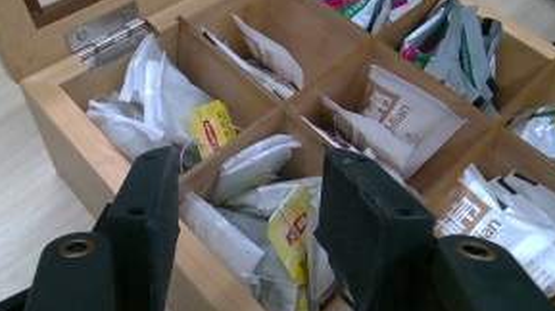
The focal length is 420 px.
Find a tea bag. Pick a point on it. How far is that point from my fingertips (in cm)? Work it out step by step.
Where the fingertips would meet: at (252, 189), depth ≈ 11.4 cm
Tea bag: at (248, 169), depth ≈ 17.1 cm
Ahead = object depth - fingertip depth = 17.1 - 11.4 = 5.7 cm
Right of the fingertips ≈ 0.3 cm
Down from the fingertips ≈ -0.4 cm
Distance = √(ahead² + right² + down²) = √(5.7² + 0.3² + (-0.4)²) = 5.7 cm
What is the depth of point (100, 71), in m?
0.188
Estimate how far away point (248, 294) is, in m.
0.136
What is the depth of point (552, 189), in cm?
18.0
